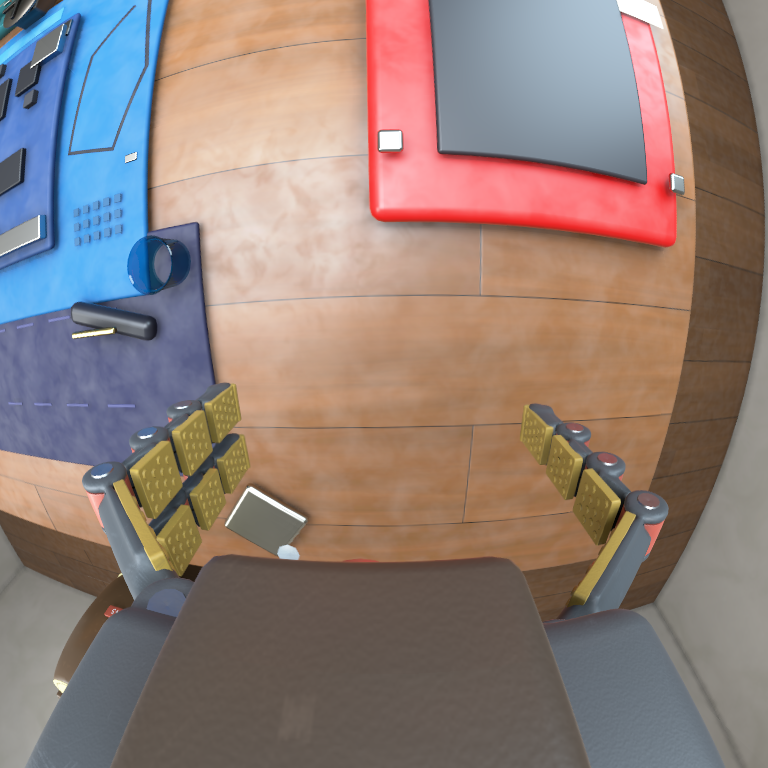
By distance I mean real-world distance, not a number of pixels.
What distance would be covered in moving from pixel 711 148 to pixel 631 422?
4.873ft

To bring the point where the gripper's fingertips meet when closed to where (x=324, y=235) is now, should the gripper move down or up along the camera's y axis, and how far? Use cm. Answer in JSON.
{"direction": "up", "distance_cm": 16.1}

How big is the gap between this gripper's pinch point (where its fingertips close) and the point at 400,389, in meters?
0.215

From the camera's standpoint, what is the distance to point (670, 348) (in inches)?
14.21

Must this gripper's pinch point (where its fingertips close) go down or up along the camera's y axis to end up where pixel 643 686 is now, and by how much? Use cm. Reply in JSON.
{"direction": "down", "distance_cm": 2.0}

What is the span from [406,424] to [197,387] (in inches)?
9.26

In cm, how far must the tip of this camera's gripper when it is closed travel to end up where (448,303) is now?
21.8

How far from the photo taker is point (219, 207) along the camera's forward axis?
0.319m

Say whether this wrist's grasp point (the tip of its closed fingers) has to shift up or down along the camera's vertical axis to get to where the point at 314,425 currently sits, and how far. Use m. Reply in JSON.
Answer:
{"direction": "down", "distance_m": 0.026}

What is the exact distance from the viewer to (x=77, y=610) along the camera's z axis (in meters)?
1.577

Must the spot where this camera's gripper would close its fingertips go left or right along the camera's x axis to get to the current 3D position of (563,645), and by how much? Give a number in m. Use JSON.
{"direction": "right", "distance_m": 0.026}

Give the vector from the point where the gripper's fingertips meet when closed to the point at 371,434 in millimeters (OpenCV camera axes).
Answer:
(-12, 36, 232)

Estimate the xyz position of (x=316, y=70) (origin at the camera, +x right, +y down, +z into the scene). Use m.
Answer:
(-0.067, -0.312, 0.271)

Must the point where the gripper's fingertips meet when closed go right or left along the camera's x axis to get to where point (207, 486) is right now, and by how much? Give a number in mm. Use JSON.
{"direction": "left", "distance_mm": 68}

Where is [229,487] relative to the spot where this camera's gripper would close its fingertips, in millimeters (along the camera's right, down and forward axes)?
(-67, 27, -19)

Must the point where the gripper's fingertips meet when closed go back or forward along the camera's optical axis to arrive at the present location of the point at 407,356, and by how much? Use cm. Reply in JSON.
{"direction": "forward", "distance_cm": 20.2}

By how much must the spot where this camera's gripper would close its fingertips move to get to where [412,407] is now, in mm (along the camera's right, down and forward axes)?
(31, 6, 221)

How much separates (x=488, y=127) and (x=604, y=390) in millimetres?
310

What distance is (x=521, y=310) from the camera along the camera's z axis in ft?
1.156

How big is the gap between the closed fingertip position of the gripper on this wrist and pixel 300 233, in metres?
0.244
